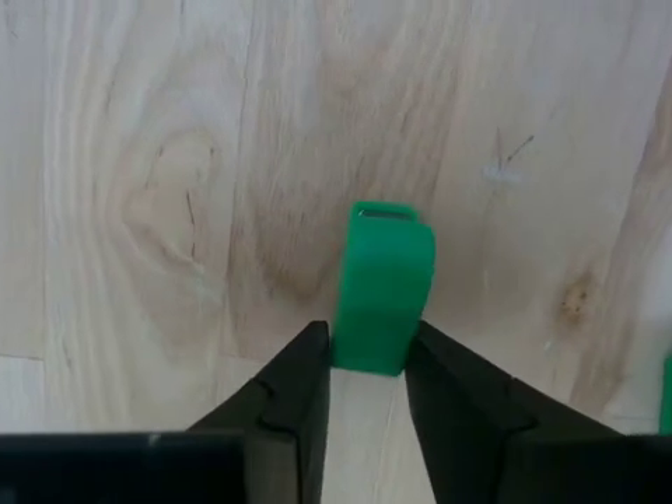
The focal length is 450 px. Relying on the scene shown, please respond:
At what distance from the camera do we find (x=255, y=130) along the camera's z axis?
0.106 metres

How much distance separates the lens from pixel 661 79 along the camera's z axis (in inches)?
4.05

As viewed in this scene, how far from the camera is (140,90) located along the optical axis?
4.08 inches

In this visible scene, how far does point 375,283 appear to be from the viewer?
93 millimetres

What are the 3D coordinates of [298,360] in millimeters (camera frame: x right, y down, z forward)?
(-7, 20, 82)

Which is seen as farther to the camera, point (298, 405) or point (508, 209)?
point (508, 209)

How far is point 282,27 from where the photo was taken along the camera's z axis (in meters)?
0.100

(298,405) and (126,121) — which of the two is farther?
(126,121)

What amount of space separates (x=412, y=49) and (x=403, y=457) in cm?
10.7

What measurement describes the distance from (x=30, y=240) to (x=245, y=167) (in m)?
0.059

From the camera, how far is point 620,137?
10.6 cm

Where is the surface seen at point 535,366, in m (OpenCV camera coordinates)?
(0.053, 0.030, 0.121)

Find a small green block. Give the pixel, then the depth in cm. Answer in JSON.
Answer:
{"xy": [382, 286], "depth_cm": 9.3}

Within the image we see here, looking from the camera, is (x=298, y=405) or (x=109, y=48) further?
(x=109, y=48)

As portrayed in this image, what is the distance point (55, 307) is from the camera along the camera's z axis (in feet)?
0.386

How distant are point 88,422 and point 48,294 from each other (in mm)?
39

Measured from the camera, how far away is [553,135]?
0.106m

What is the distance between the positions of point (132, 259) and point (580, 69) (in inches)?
4.54
